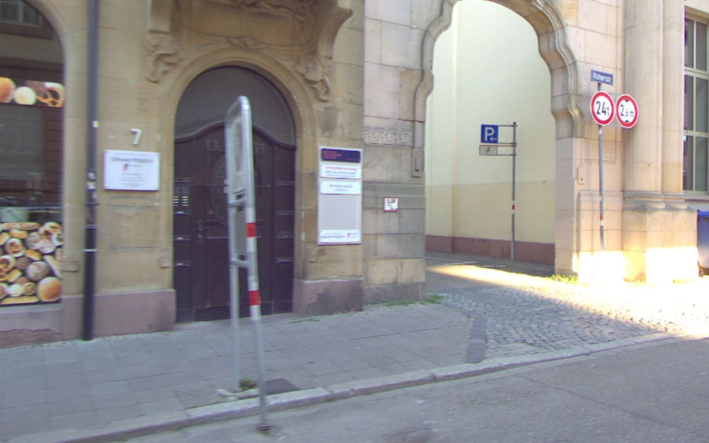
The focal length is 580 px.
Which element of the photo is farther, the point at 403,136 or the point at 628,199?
the point at 628,199

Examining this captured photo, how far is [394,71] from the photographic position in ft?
27.7

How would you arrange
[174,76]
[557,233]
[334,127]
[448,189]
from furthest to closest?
[448,189]
[557,233]
[334,127]
[174,76]

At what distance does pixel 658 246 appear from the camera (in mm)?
10721

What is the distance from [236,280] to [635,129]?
29.6 feet

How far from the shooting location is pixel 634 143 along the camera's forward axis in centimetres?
1075

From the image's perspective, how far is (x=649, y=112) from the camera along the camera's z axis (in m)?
10.7

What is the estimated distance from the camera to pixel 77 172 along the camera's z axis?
5.99 meters

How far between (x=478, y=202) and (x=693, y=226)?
4653 millimetres

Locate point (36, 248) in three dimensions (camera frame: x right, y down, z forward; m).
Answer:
(-3.26, 0.27, 6.02)

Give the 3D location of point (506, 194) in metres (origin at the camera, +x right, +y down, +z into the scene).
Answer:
(3.55, -0.62, 13.56)

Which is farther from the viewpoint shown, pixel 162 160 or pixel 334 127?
pixel 334 127

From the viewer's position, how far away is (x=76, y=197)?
19.6ft

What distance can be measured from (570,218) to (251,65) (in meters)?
6.40

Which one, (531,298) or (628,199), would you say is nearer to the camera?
(531,298)

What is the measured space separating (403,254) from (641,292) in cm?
425

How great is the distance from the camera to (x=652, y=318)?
7.93 meters

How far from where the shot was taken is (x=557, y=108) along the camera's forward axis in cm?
1043

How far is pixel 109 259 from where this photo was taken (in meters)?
6.16

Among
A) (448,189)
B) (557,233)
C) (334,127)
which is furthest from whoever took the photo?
(448,189)

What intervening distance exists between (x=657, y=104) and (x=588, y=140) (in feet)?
5.52

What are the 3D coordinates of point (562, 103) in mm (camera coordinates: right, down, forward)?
(3724, -2036, 10319)

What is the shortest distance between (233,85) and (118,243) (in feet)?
15.7
